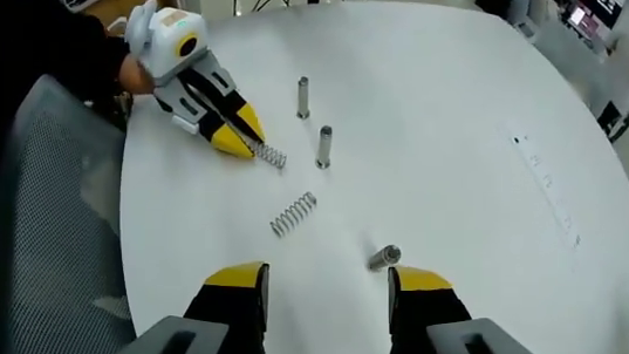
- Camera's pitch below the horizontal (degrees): 62 deg
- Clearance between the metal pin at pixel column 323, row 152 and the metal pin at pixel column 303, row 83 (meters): 0.065 m
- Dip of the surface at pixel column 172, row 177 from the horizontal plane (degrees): 0 deg
